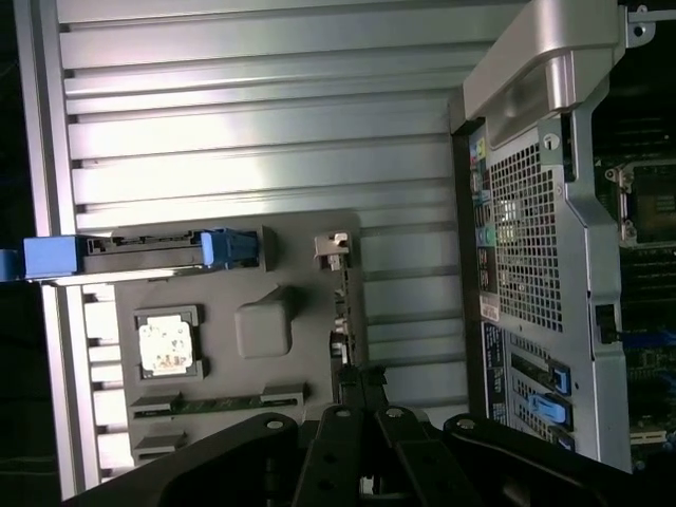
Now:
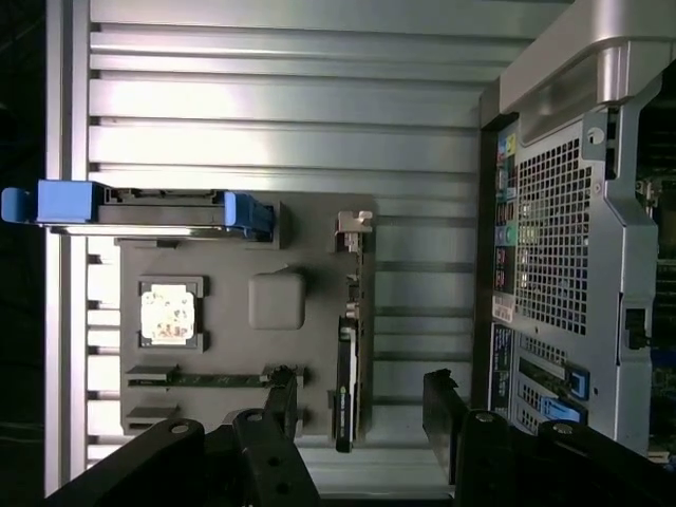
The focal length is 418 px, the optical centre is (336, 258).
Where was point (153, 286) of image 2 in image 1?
[149, 319]
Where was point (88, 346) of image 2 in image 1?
[92, 383]
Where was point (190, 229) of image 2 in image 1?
[173, 270]
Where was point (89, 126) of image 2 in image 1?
[72, 169]
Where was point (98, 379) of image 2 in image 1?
[105, 414]
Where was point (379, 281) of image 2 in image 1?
[368, 291]
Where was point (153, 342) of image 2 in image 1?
[154, 373]
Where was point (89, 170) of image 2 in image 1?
[76, 212]
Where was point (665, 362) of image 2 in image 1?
[654, 344]
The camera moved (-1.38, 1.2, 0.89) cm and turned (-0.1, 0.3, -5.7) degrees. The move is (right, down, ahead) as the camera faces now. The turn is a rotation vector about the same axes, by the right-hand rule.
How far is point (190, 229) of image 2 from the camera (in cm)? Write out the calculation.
Same point in image 1: (173, 270)
Lens distortion: small
Without the rotation = (173, 270) rotated by (0.1, -0.3, 5.7) degrees = (170, 253)
Parallax in y = 253 - 229 = 24 px
Pixels from centre = 253 - 258 = -5 px
Depth = (focal length * move down - pixels from centre * move ahead) / parallax = (418 * 1.2 - (-5) * 0.89) / 24 = (501.6 - (-4.45)) / 24 = 506.05 / 24 = 21.1 cm
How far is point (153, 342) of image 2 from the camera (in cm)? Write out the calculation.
Same point in image 1: (154, 373)
Lens distortion: small
Without the rotation = (154, 373) rotated by (0.1, -0.3, 5.7) degrees = (141, 354)
Parallax in x = 141 - 153 = -12 px
Pixels from centre = 141 - 336 = -195 px
Depth = (focal length * move right - pixels from centre * move ahead) / parallax = (418 * (-1.38) - (-195) * 0.89) / (-12) = (-576.84 - (-173.55)) / (-12) = -403.29 / (-12) = 33.6 cm
